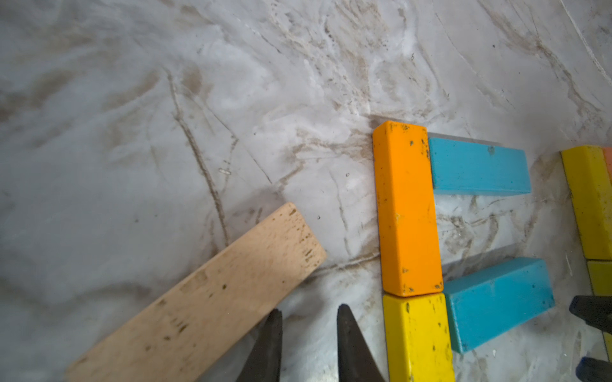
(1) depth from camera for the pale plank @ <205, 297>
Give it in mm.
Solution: roughly 79 mm
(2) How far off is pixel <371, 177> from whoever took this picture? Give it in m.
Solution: roughly 0.126 m
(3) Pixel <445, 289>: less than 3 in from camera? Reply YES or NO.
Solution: NO
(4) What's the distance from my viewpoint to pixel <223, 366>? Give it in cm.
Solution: roughly 9.0 cm
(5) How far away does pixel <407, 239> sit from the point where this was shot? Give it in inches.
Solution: roughly 4.4 in
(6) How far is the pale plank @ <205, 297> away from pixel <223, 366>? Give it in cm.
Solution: roughly 3.4 cm
